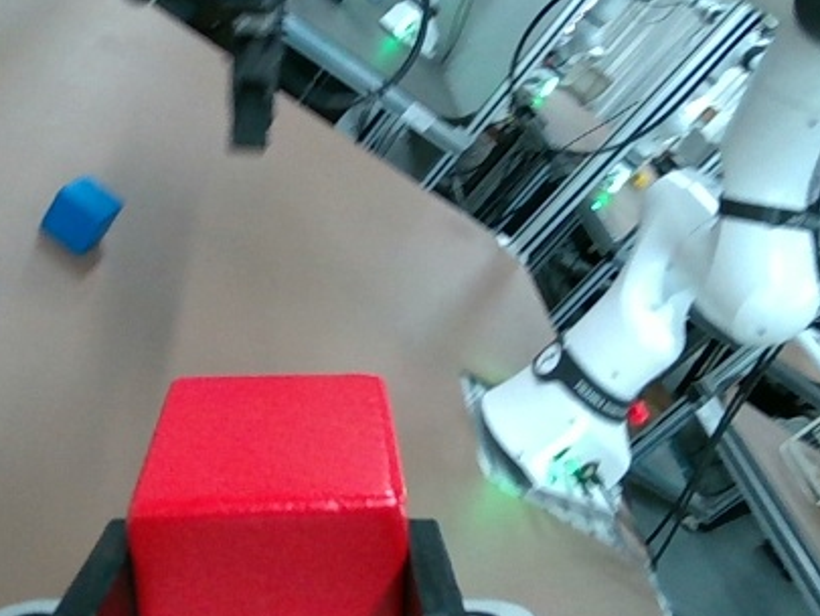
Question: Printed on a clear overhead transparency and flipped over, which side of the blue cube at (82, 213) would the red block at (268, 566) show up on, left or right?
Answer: Left.

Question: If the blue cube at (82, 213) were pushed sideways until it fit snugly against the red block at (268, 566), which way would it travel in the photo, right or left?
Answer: Right.

